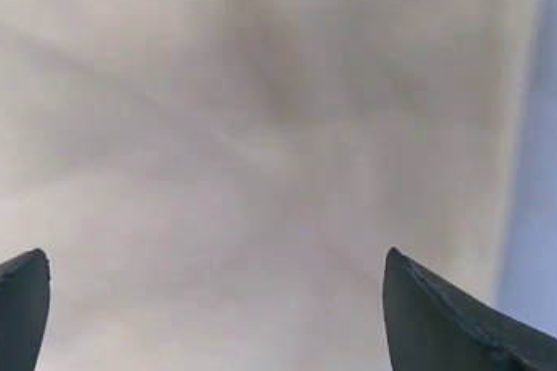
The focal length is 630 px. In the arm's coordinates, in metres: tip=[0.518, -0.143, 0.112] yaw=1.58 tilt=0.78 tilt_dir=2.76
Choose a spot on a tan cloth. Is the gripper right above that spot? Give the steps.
Tan cloth: pixel (216, 88)
Going straight down, the gripper lands at: (134, 199)
Error right in the image ≈ 0.032 m
Error up in the image ≈ 0.041 m
Image right, in the arm's axes = (cos(yaw), sin(yaw)) = (cos(1.58), sin(1.58)) = (-0.009, 1.000)
Image up, in the arm's axes = (-sin(yaw), cos(yaw)) = (-1.000, -0.009)
Move = error right · image right + error up · image up = 0.032 · (-0.009, 1.000) + 0.041 · (-1.000, -0.009) = (-0.041, 0.032) m
New position = tip + move = (0.518, -0.143) + (-0.041, 0.032) = (0.477, -0.111) m
Length of the move = √((-0.041)² + 0.032²) = 0.052 m
Lined up (within 0.02 m)? 0.052 ≥ 0.02, so no
